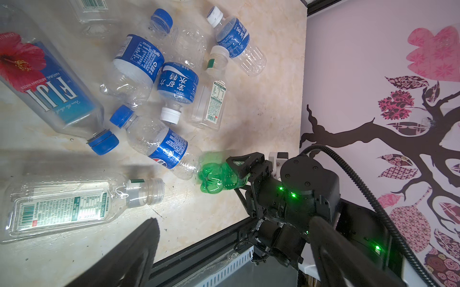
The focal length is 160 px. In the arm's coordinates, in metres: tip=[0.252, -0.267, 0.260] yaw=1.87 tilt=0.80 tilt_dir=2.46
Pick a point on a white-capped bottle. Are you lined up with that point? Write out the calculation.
White-capped bottle: pixel (48, 204)
Where the gripper would land if lowered straight down: (138, 162)
Error right in the picture ≈ -0.098 m
Error up in the picture ≈ -0.022 m
Picture right, in the arm's axes = (cos(yaw), sin(yaw)) = (cos(1.87), sin(1.87)) = (-0.295, 0.956)
Picture up, in the arm's axes = (-sin(yaw), cos(yaw)) = (-0.956, -0.295)
Move = error right * picture right + error up * picture up = -0.098 * (-0.295, 0.956) + (-0.022) * (-0.956, -0.295) = (0.050, -0.087) m
New position = tip + move = (0.252, -0.267) + (0.050, -0.087) = (0.302, -0.354) m
Length of the move = sqrt(0.050^2 + (-0.087)^2) = 0.100 m
Lined up (within 0.02 m)? 0.100 >= 0.02, so no
